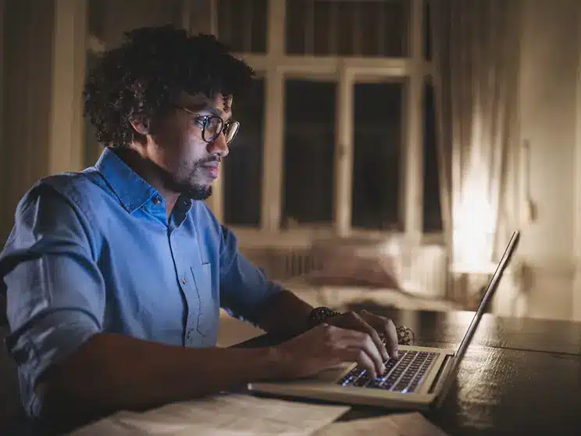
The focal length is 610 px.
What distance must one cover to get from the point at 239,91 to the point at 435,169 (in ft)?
10.6

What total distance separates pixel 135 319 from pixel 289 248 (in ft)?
10.5

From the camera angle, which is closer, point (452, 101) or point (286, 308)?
point (286, 308)

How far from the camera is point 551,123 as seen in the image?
12.8 feet

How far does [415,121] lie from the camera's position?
435cm

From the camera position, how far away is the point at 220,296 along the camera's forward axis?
1.57 metres

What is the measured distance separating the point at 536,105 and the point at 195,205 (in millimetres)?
3179

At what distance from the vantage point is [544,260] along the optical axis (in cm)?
389

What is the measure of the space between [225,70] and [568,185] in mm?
3104

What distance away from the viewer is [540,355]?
4.05 ft

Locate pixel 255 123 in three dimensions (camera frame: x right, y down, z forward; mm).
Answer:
(-271, -734, 4770)

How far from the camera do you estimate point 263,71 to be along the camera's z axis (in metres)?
4.42

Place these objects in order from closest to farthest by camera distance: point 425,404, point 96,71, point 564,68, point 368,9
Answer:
point 425,404 < point 96,71 < point 564,68 < point 368,9

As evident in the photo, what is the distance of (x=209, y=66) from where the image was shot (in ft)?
4.34

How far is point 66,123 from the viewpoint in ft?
11.8

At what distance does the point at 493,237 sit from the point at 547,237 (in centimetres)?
33

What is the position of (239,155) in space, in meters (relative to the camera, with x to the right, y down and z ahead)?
(-0.40, -0.49, 4.73)

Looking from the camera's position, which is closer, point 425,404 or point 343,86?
point 425,404

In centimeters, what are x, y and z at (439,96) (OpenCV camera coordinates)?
(101, -82, 414)

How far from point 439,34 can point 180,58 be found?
322 centimetres

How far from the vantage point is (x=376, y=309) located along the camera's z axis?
1866 millimetres

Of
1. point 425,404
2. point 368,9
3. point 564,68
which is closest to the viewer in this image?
point 425,404

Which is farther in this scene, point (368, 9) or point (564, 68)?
point (368, 9)
